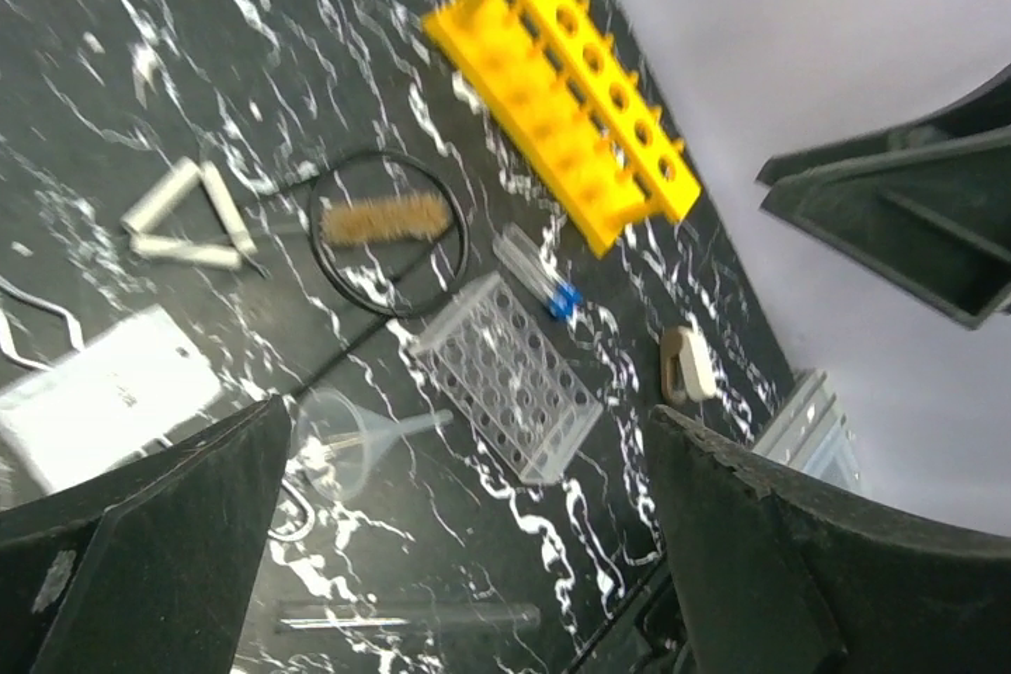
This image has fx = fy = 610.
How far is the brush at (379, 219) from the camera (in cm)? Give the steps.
Actual size ≈ 8.9 cm
Edges: (321, 224), (449, 214)
Size in the image = √((449 - 321)² + (224 - 214)²) = 128 px
Distance = focal length × actual size / size in the image = 610 × 8.9 / 128 = 42.4 cm
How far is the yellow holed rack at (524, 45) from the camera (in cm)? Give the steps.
Actual size ≈ 9.9 cm
Edges: (516, 145), (621, 66)
Size in the image = √((621 - 516)² + (145 - 66)²) = 131 px
Distance = focal length × actual size / size in the image = 610 × 9.9 / 131 = 46.1 cm
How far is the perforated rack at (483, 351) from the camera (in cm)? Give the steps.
Actual size ≈ 13.5 cm
Edges: (447, 306), (574, 452)
Size in the image = √((574 - 447)² + (452 - 306)²) = 194 px
Distance = focal length × actual size / size in the image = 610 × 13.5 / 194 = 42.4 cm
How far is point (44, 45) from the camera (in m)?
0.323
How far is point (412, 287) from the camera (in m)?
0.423
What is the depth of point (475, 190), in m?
0.466
